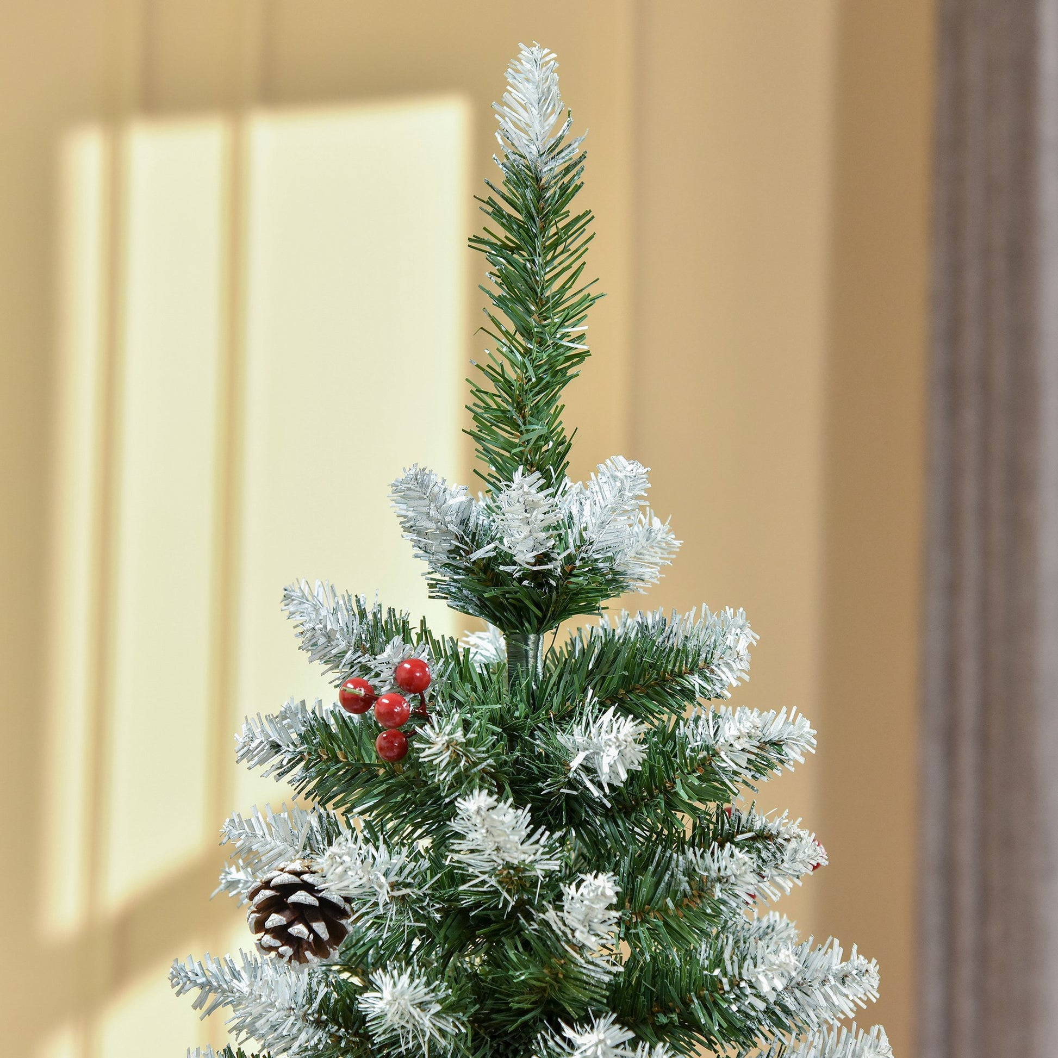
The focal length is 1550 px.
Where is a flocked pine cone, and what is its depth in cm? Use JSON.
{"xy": [296, 915], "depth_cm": 68.1}
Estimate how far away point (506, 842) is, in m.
0.64
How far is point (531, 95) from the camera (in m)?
0.72
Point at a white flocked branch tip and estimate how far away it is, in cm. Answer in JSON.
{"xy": [792, 971], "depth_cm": 69.0}
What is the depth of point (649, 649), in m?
0.74
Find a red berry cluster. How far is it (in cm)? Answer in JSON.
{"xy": [389, 705], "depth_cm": 67.6}
